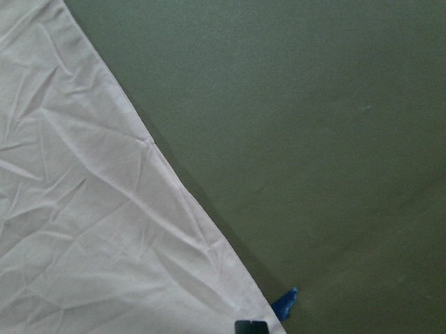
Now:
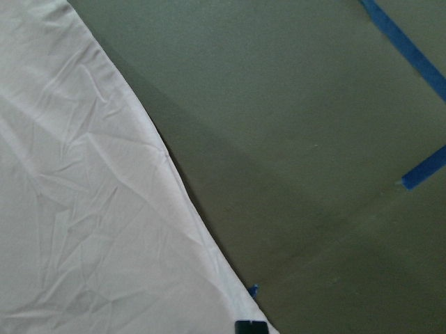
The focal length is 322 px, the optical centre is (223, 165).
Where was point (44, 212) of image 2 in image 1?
out of view
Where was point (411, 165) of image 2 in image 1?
out of view
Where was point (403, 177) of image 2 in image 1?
out of view
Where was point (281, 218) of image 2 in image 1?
[325, 201]
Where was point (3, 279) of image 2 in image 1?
out of view
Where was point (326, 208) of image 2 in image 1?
[385, 186]
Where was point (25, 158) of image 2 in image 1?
out of view
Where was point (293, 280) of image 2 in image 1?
[344, 280]
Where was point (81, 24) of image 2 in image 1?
out of view
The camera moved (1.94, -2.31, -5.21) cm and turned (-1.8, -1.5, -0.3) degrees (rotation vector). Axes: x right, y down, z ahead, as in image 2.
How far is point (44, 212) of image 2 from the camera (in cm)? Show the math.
In image 1: out of view, so can't triangulate
Estimated depth ~ 25.9 cm
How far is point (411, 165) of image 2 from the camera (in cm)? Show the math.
In image 1: out of view, so can't triangulate
Estimated depth ~ 21.2 cm
